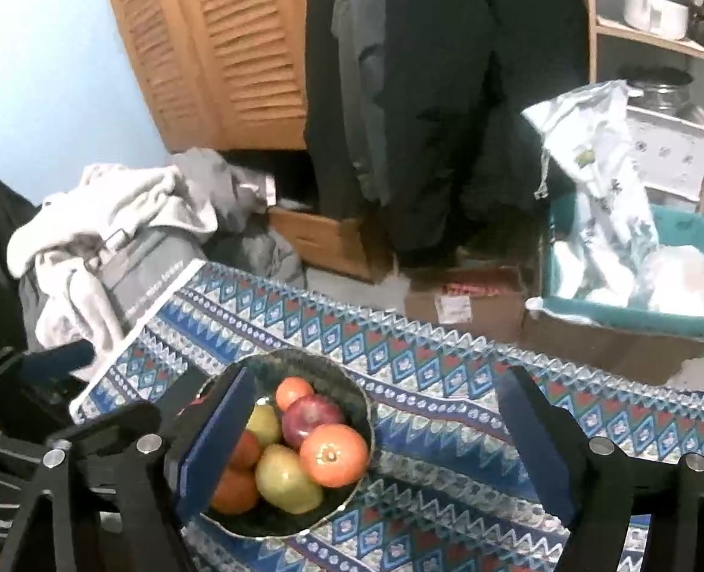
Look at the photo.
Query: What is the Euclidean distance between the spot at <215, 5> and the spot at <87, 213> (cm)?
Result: Around 53.6 cm
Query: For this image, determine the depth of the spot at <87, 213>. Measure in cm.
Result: Around 57.1 cm
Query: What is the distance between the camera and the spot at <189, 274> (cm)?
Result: Around 65.6 cm
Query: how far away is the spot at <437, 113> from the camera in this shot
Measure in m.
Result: Around 0.481 m
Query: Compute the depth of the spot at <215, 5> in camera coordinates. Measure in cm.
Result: Around 61.3 cm
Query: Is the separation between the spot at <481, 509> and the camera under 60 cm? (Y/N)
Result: Y
